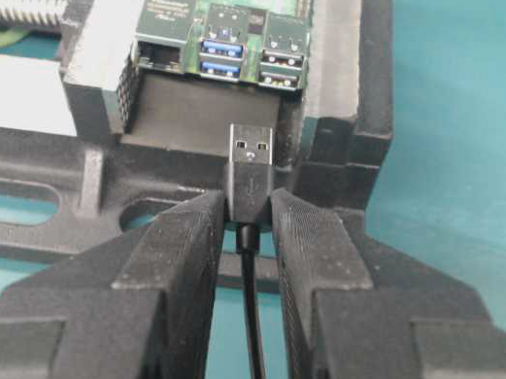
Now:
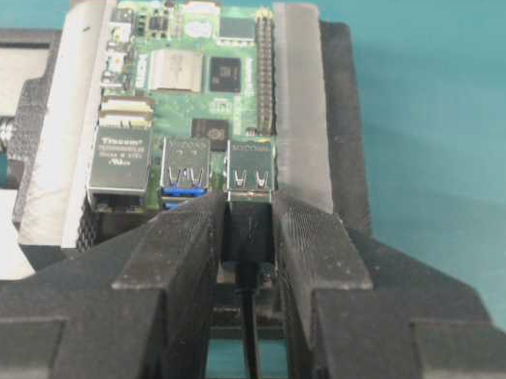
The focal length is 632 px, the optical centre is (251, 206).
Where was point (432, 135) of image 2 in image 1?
[460, 81]
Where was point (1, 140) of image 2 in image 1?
[56, 14]
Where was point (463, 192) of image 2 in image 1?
[485, 132]
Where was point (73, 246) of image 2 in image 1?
[113, 90]
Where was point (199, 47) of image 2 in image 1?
out of view
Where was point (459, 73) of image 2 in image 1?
[492, 32]
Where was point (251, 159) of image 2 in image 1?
[286, 28]
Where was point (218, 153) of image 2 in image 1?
[255, 35]
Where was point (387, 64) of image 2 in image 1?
[422, 17]
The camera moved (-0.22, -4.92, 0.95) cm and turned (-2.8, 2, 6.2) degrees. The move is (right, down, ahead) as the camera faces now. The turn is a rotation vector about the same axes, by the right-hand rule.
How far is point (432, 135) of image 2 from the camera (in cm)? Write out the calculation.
Same point in image 1: (460, 81)
Lens distortion: small
Without the rotation = (460, 81) rotated by (2.8, -2, -6.2) degrees = (422, 29)
Disparity in y = 29 - 135 = -106 px
Pixels from centre = 29 - 206 = -177 px
Depth = (focal length · move down - pixels from centre · move ahead) / disparity = (632 · (-4.92) - (-177) · 0.95) / (-106) = (-3109.44 - (-168.15)) / (-106) = -2941.29 / (-106) = 27.7 cm
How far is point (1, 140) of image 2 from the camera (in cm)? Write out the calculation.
Same point in image 1: (56, 14)
Lens distortion: small
Without the rotation = (56, 14) rotated by (2.8, -2, -6.2) degrees = (6, 1)
Disparity in y = 1 - 140 = -139 px
Pixels from centre = 1 - 206 = -205 px
Depth = (focal length · move down - pixels from centre · move ahead) / disparity = (632 · (-4.92) - (-205) · 0.95) / (-139) = (-3109.44 - (-194.75)) / (-139) = -2914.69 / (-139) = 21.0 cm
